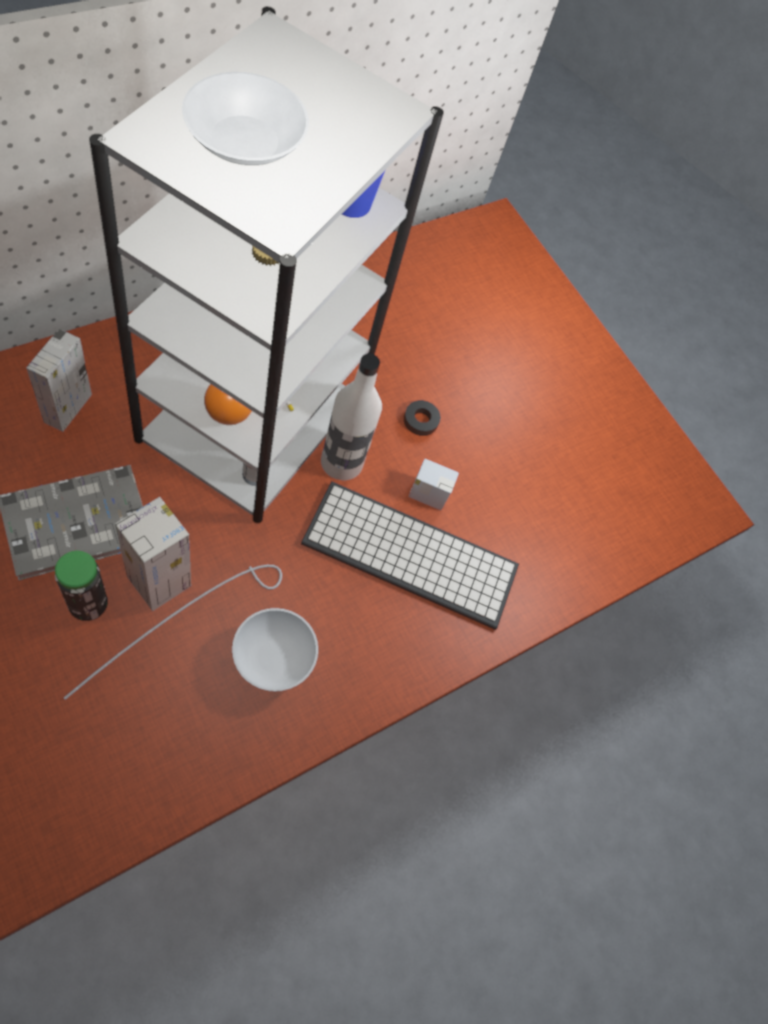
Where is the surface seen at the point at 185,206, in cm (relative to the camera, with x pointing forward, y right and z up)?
(110.1, -25.6, 39.3)

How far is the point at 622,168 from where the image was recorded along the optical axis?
2965mm

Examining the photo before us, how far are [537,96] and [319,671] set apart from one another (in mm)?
2517

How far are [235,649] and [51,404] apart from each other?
50.0 cm

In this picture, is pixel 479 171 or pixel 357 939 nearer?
pixel 357 939

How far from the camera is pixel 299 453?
150.2cm

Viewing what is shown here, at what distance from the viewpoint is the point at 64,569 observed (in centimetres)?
119.7

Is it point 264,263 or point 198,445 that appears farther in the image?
point 198,445

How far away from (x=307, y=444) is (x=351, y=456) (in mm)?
116

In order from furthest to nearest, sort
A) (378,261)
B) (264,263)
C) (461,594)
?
(378,261), (461,594), (264,263)

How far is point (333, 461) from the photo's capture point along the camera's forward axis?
57.58 inches

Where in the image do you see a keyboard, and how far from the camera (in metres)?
[411, 555], 1.453 metres

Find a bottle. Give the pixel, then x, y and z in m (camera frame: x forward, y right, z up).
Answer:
(352, 423), at (1.344, -0.050, 0.139)

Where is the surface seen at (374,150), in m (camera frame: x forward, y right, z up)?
(0.989, -0.011, 0.418)

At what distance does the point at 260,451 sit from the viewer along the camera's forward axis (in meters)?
1.236

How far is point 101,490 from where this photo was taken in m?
1.396

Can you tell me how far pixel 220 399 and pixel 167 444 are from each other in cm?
23.9

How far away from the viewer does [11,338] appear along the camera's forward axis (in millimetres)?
1592

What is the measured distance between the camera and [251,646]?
4.397ft
